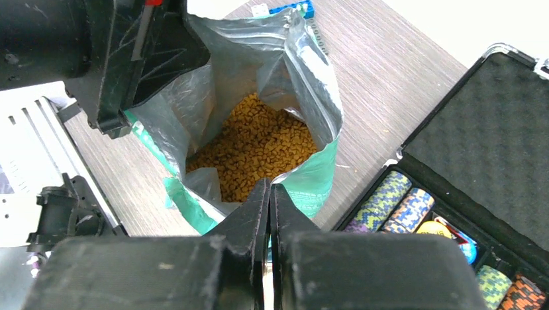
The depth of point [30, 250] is 37.9 cm.
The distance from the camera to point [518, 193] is 40.0 cm.
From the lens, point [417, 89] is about 55.6 cm away.
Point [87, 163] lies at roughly 55.4 cm from the camera.
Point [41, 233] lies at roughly 37.3 cm from the camera.
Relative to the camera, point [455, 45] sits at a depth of 57.9 cm.
